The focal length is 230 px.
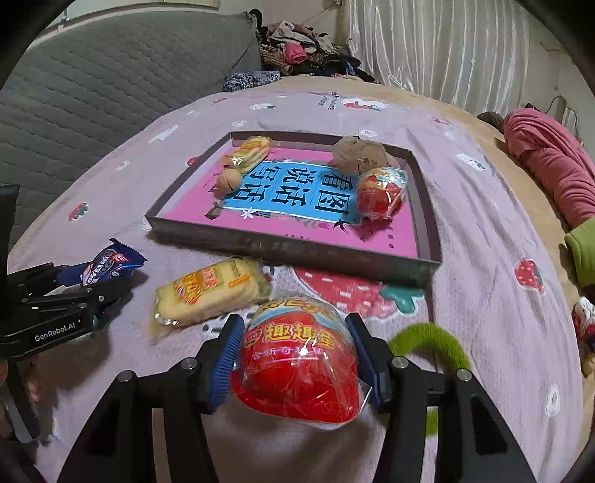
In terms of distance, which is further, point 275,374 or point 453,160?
point 453,160

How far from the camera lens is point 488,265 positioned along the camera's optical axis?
185 millimetres

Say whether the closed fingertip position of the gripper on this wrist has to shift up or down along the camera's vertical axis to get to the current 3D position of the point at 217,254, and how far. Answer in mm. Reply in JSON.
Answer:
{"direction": "up", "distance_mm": 42}

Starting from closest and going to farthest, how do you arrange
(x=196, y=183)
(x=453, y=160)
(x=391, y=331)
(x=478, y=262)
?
(x=391, y=331), (x=478, y=262), (x=196, y=183), (x=453, y=160)

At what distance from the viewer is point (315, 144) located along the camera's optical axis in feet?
1.093

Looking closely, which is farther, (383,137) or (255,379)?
(383,137)

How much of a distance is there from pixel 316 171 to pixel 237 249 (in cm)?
16.5

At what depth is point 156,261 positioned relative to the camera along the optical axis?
211mm

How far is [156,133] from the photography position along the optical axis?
17.92 inches

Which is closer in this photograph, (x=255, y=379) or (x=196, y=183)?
(x=255, y=379)

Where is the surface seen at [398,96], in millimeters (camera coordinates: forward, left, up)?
(803, -494, 780)

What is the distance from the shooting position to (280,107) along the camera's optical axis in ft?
1.622

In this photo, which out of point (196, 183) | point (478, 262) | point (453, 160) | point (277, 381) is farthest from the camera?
point (453, 160)

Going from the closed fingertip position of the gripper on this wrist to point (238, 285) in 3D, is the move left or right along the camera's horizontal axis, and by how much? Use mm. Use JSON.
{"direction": "left", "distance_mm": 42}

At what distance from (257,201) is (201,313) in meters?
0.152

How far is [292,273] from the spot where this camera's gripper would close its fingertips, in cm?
7.4

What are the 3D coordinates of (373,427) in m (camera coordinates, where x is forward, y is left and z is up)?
(0.108, -0.048, -0.104)

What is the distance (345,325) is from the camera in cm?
10.1

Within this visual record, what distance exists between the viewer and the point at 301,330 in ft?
0.280

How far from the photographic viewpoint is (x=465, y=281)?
6.97 inches

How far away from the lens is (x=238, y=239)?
7.89 inches

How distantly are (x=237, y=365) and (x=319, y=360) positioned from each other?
3.6 centimetres

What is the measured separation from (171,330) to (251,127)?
0.409m

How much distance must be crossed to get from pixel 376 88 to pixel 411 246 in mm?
1189

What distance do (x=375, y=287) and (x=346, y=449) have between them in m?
0.132

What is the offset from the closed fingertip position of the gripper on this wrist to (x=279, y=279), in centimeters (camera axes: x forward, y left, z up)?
(6.6, 1.5, 1.9)

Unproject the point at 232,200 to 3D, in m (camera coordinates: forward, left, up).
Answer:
(0.266, 0.077, 0.073)
